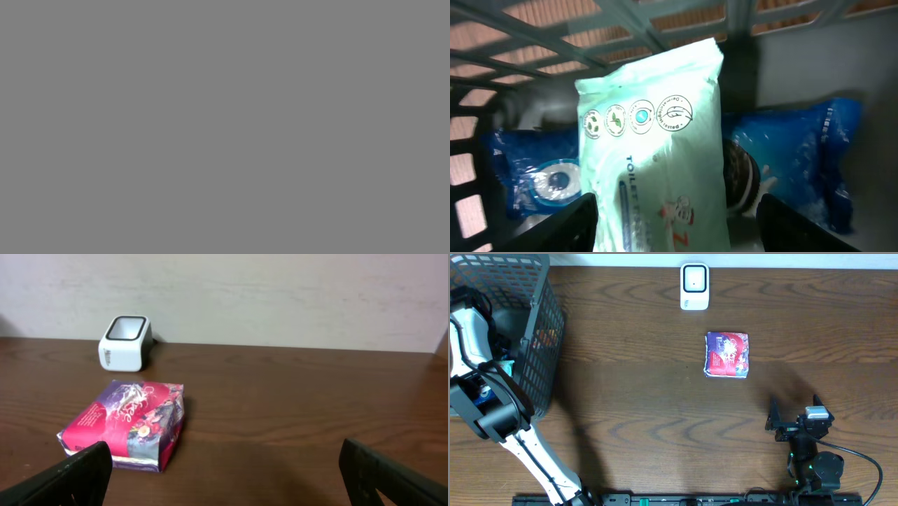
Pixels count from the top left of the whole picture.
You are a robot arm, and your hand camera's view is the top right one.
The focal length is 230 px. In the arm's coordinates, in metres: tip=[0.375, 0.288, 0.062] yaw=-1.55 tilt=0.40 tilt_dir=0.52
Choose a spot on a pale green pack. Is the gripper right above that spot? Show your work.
Pale green pack: pixel (653, 140)
Going straight down, the gripper lands at: (673, 207)
Gap right in the image ≈ -0.006 m
Gap up in the image ≈ 0.029 m
Image right, in the arm's axes = (cos(yaw), sin(yaw)) = (cos(-1.55), sin(-1.55)) = (0.021, -1.000)
Image up, in the arm's axes = (-sin(yaw), cos(yaw)) = (1.000, 0.021)
Move = gap right · image right + gap up · image up = -0.006 · (0.021, -1.000) + 0.029 · (1.000, 0.021) = (0.029, 0.007) m
Target = tip + move = (0.375, 0.288) + (0.029, 0.007) = (0.404, 0.295) m
Distance to move = √(0.029² + 0.007²) = 0.030 m
Lined up (within 0.02 m)? 0.030 ≥ 0.02, so no
